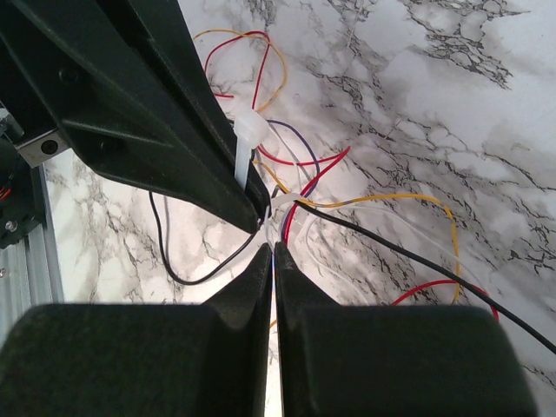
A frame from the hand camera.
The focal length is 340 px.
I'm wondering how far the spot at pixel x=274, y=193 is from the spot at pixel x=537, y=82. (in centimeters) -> 18.1 centimeters.
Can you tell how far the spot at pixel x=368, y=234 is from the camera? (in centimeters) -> 21.6 centimeters.
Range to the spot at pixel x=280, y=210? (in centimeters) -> 24.8 centimeters.
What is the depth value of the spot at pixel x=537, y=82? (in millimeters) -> 205 millimeters.
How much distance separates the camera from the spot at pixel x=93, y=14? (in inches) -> 3.6 inches.
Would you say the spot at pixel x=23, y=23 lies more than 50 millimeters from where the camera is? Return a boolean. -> True
